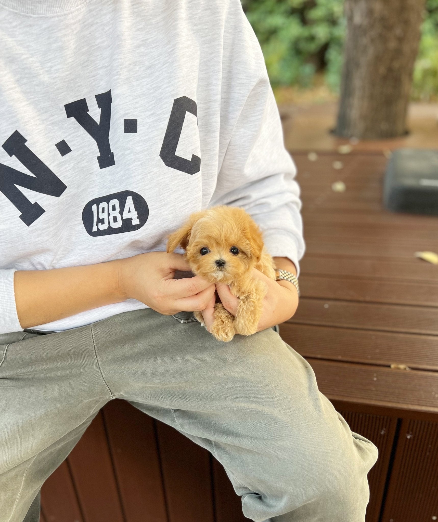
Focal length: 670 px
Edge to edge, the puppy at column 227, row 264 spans 3.9 in.
